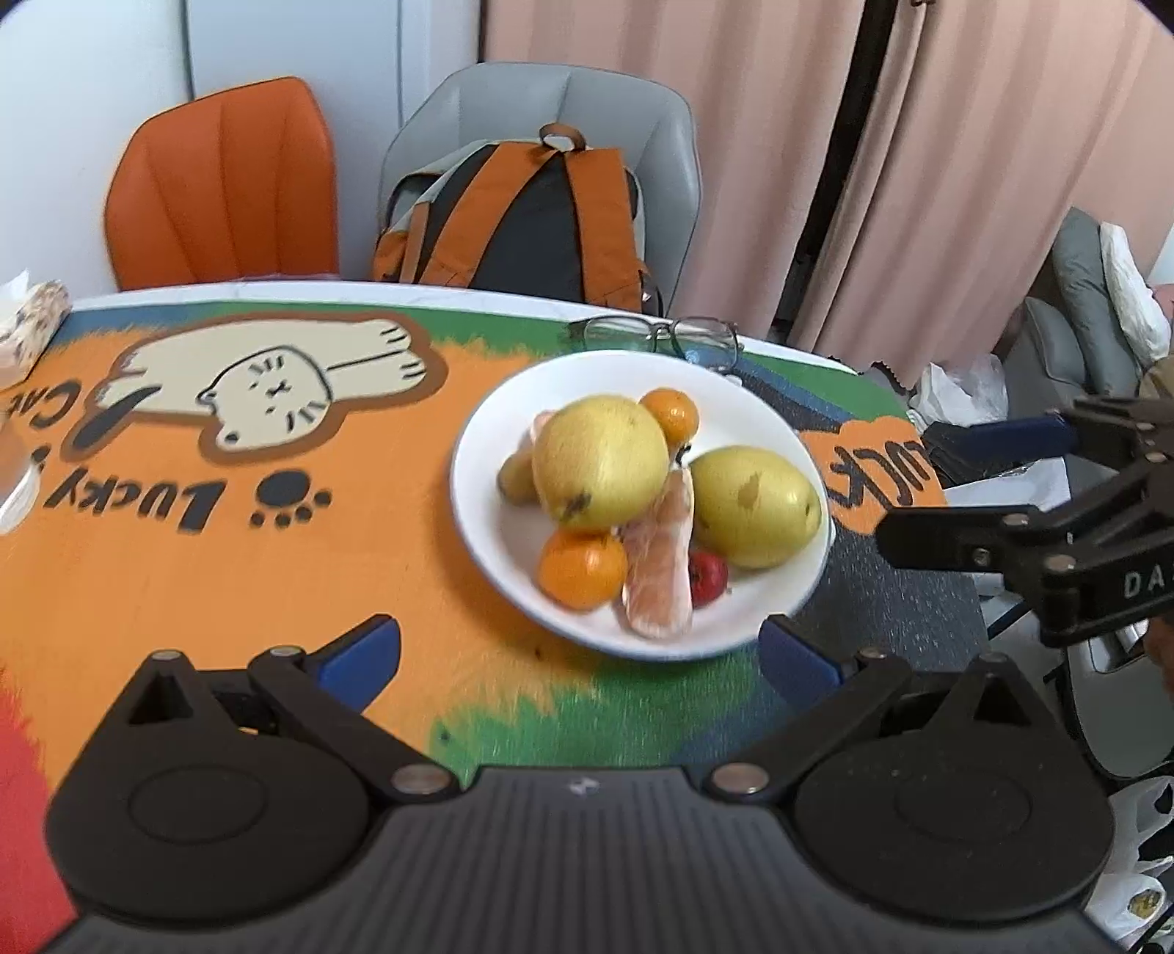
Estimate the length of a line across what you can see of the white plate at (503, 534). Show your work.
Physical span ≈ 20.1 cm
Edge pixels: (462, 433), (820, 577)
Apparent span = √((820 − 462)² + (577 − 433)²) = 386 px
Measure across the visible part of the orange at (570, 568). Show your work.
Physical span ≈ 4.1 cm
Edge pixels: (538, 566), (626, 574)
Apparent span = √((626 − 538)² + (574 − 566)²) = 88 px
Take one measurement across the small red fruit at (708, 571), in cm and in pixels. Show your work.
Physical span ≈ 2.5 cm
Edge pixels: (708, 553), (708, 603)
Apparent span = 603 − 553 = 50 px
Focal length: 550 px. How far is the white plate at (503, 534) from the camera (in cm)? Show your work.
Distance = focal length × physical span / apparent span = 550 × 20.1 / 386 = 28.6 cm
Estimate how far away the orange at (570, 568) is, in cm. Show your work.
Distance = focal length × physical span / apparent span = 550 × 4.1 / 88 = 25.6 cm
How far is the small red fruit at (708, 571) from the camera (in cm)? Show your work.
Distance = focal length × physical span / apparent span = 550 × 2.5 / 50 = 27.5 cm
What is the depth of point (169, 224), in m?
0.718
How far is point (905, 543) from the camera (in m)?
0.142
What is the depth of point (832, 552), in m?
0.314
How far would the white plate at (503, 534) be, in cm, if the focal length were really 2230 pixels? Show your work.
Distance = focal length × physical span / apparent span = 2230 × 20.1 / 386 = 116.1 cm
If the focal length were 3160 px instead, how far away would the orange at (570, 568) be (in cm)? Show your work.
Distance = focal length × physical span / apparent span = 3160 × 4.1 / 88 = 147.2 cm
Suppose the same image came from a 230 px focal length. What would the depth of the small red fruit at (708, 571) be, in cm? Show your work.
Distance = focal length × physical span / apparent span = 230 × 2.5 / 50 = 11.5 cm
